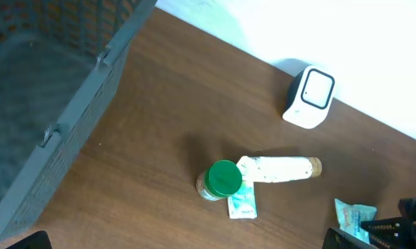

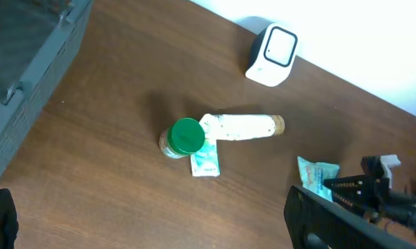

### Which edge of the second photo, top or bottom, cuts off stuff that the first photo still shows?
Top

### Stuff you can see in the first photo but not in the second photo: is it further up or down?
Up

